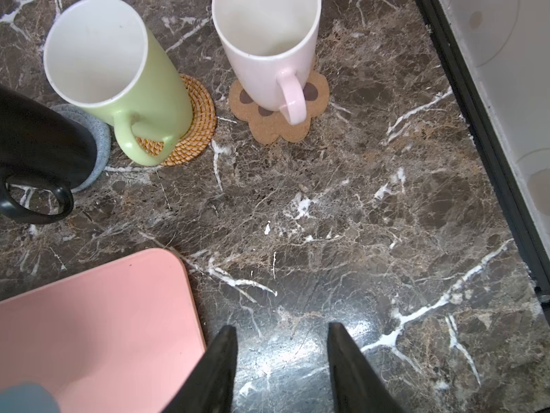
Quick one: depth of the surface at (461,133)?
257 millimeters
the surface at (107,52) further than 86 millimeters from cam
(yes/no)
yes
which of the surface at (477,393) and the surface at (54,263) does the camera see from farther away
the surface at (54,263)
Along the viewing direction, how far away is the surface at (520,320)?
237 millimeters
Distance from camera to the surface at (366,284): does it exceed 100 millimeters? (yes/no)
yes
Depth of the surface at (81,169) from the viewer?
266 millimeters
